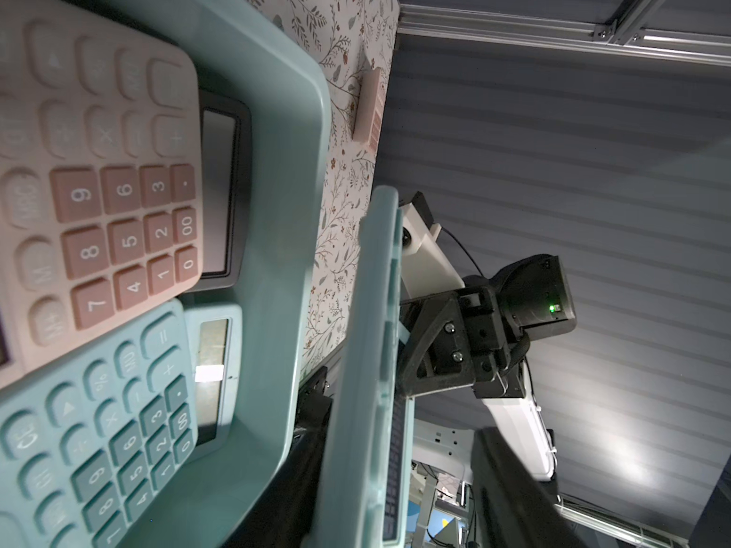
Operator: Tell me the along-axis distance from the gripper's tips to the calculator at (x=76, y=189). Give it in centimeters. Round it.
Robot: 5 cm.
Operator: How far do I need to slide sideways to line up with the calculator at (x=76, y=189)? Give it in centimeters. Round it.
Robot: Left by 12 cm.
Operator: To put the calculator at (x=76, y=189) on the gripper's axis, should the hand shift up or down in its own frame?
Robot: Up.
